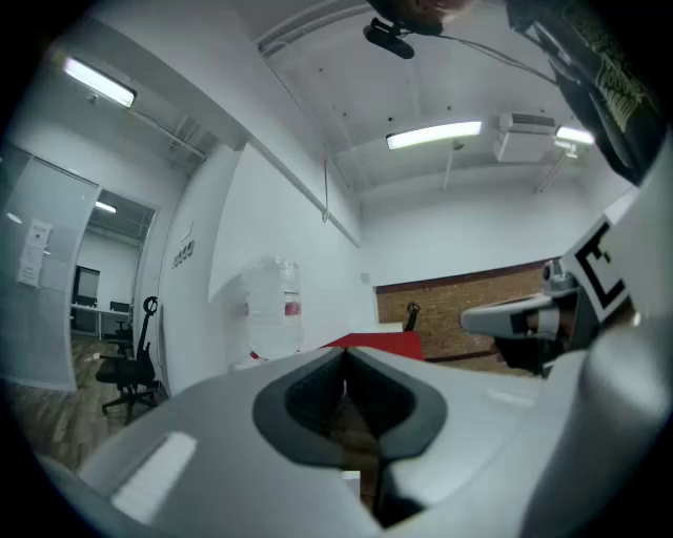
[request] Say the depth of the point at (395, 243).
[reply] 255.2 cm
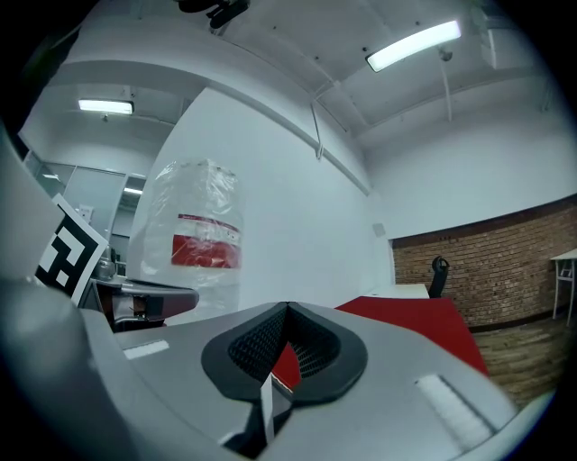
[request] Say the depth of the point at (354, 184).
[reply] 154.6 cm
